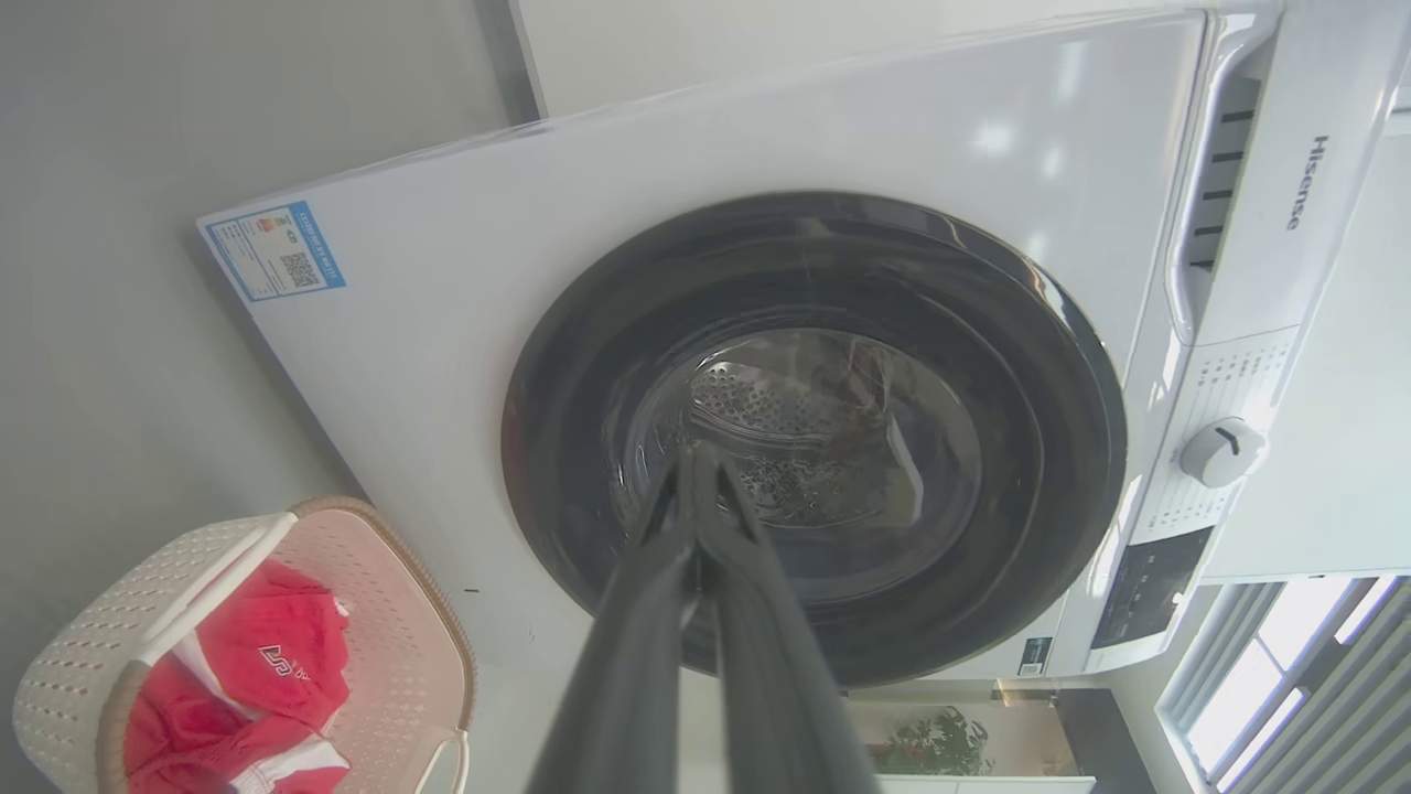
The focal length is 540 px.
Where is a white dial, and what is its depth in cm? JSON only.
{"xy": [1220, 451], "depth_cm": 41.3}
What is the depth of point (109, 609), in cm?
32.6
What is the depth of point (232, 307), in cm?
48.7
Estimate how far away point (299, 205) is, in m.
0.408
